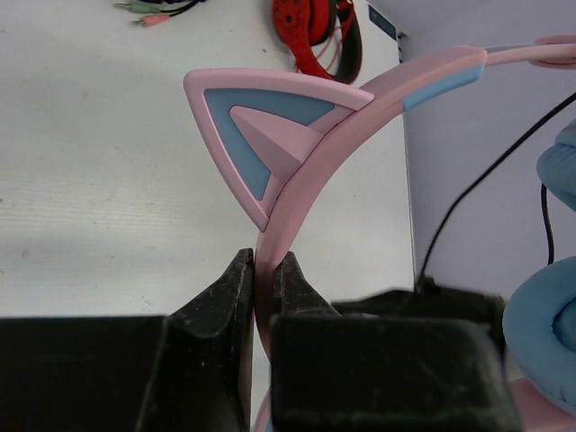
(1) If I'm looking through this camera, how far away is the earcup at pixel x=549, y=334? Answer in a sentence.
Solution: The camera is 15.5 centimetres from the earcup at pixel x=549, y=334.
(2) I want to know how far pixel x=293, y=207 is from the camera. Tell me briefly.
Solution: 11.4 centimetres.
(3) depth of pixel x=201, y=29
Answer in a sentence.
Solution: It's about 41.6 centimetres away.
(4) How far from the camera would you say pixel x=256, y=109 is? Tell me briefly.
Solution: Estimated at 10.3 centimetres.
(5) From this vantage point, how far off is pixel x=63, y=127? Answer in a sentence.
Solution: Pixel x=63, y=127 sits about 30.6 centimetres away.
